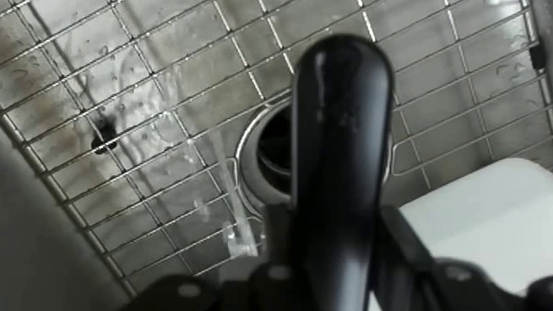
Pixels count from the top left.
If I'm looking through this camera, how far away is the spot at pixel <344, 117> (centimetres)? 15.2
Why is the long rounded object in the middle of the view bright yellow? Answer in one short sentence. It isn't yellow; the long rounded object in the middle is black.
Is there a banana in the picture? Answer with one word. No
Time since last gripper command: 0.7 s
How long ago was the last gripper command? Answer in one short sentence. The last gripper command was 0.7 s ago.
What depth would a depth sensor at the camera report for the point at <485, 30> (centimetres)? 45.0
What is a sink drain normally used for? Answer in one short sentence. It lets used water flow out of the sink.
